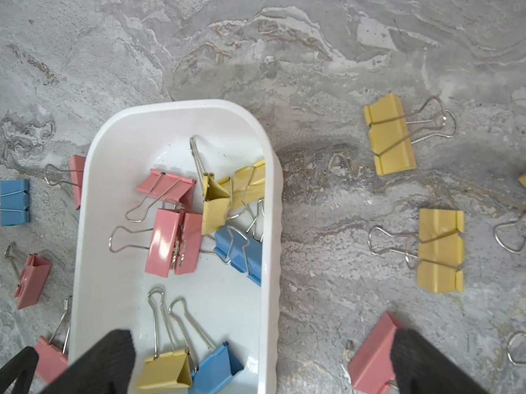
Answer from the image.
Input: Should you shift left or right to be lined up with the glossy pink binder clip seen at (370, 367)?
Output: right
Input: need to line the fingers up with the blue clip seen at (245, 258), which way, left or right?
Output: left
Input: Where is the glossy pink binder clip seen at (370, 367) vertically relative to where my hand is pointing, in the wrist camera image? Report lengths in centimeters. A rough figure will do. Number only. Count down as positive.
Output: 11
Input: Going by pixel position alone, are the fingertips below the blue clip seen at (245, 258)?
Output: yes
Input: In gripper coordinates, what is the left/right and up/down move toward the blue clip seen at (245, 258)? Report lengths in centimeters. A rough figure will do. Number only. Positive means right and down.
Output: (-2, 7)
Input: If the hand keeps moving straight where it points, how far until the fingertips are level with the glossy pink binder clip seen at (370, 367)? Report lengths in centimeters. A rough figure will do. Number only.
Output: 6
